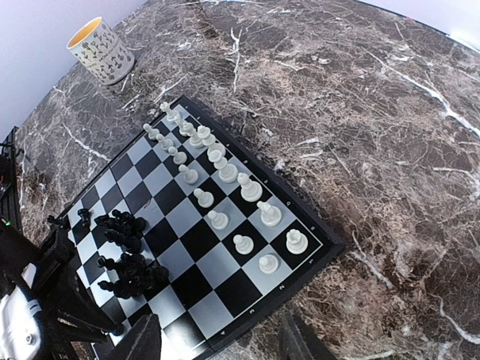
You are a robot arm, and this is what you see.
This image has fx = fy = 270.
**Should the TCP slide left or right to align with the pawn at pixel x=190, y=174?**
left

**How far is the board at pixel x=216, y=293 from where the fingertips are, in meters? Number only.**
0.137

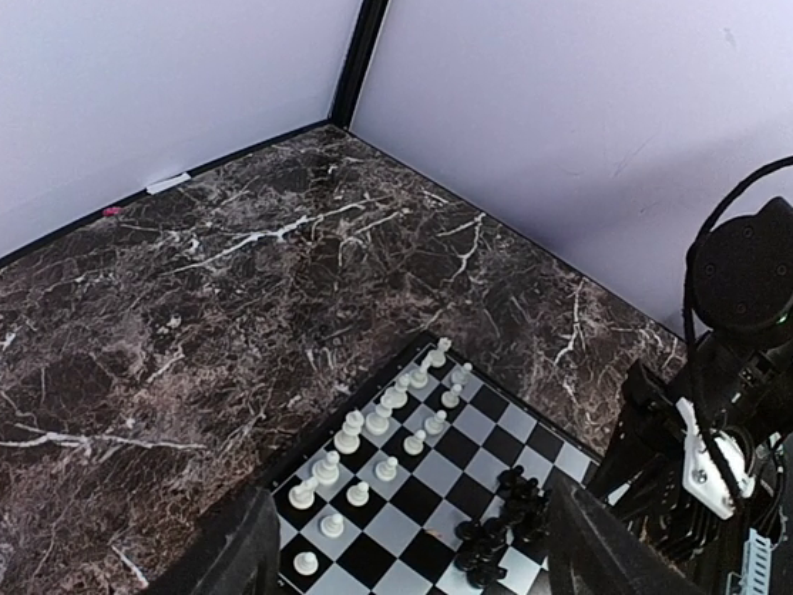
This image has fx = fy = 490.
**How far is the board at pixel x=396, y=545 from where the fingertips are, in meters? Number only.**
0.256

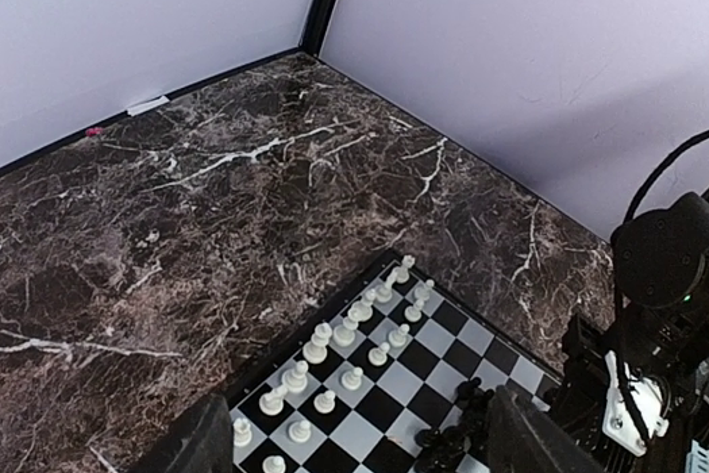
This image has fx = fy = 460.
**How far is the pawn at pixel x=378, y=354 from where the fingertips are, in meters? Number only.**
0.284

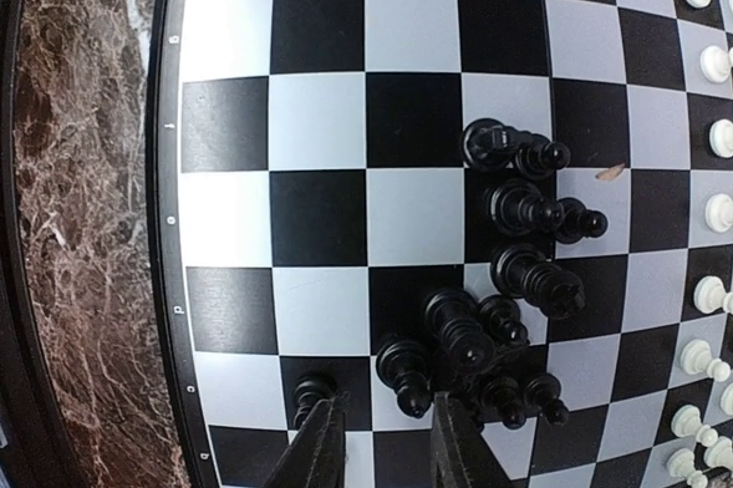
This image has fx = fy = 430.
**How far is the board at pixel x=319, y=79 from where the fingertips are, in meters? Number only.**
0.102

